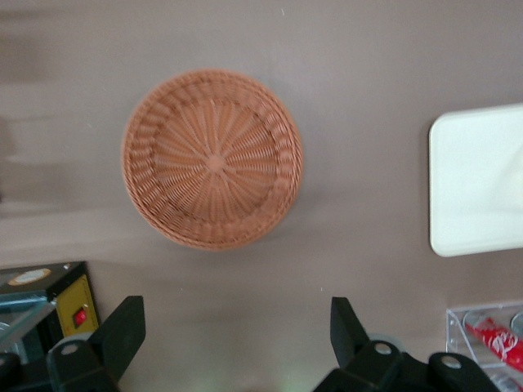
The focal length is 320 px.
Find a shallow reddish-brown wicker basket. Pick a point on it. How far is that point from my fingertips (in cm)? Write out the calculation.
Where the fingertips would meet: pixel (240, 301), depth: about 16.3 cm
Shallow reddish-brown wicker basket: pixel (211, 150), depth: about 55.2 cm
Ahead = object depth - fingertip depth = 55.2 - 16.3 = 38.9 cm
Right of the fingertips: about -7.9 cm
Down from the fingertips: about -13.9 cm
Distance = sqrt(ahead^2 + right^2 + down^2) = sqrt(38.9^2 + (-7.9)^2 + (-13.9)^2) = 42.1 cm
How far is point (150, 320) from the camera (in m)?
0.634
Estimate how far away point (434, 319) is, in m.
0.645
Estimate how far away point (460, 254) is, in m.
0.611
